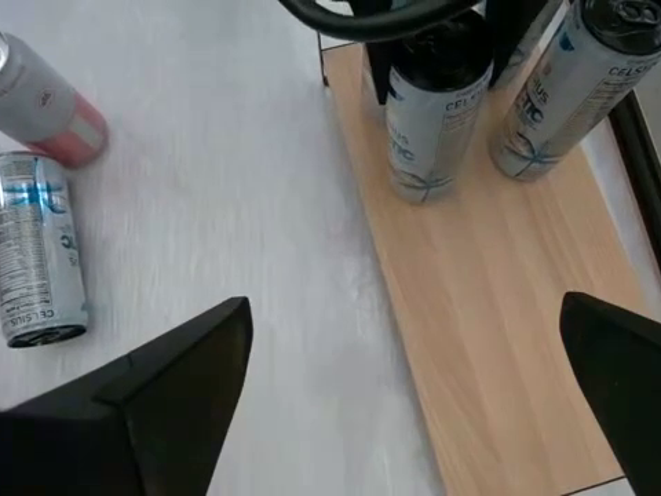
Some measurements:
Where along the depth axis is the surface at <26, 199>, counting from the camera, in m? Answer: The camera is 0.381 m from the surface at <26, 199>.
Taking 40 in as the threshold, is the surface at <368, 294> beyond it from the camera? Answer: no
